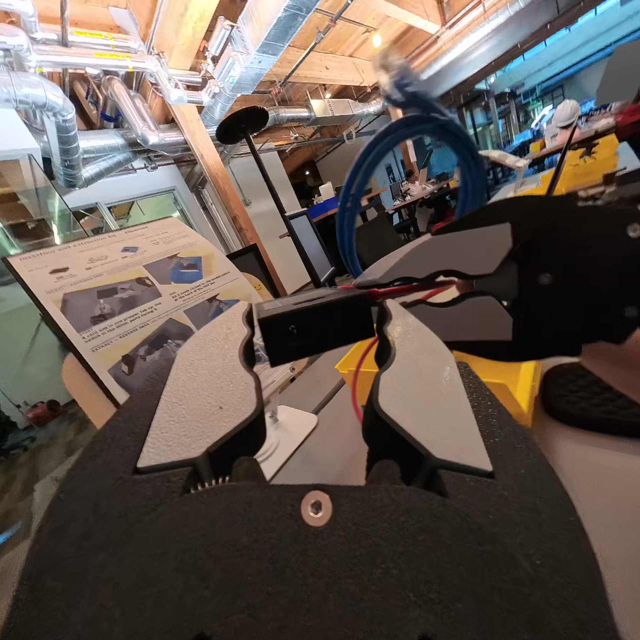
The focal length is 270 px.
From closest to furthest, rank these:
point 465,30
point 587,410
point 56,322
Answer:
point 587,410, point 56,322, point 465,30

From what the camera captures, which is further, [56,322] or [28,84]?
[28,84]

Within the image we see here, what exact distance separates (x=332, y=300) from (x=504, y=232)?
10.6 cm

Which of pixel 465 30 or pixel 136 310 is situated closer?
pixel 136 310

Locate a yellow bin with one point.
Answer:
(498, 381)

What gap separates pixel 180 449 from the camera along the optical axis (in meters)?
0.06

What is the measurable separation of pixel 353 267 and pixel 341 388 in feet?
1.66

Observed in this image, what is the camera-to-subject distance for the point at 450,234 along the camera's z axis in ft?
0.51

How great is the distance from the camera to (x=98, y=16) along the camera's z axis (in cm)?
230.0

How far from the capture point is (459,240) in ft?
0.50

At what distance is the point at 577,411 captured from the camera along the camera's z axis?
1.114 feet

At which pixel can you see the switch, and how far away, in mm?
(313,323), 121 mm

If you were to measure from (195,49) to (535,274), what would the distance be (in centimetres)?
353.1

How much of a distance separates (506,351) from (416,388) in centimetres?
10.9

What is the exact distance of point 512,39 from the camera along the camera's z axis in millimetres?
4245

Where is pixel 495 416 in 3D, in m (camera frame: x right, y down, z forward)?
(0.047, 0.026, 0.072)

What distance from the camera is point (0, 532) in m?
2.15

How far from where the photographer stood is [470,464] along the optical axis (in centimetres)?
6.1

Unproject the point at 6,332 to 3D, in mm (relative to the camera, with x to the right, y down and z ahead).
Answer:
(-5697, 227, 4874)
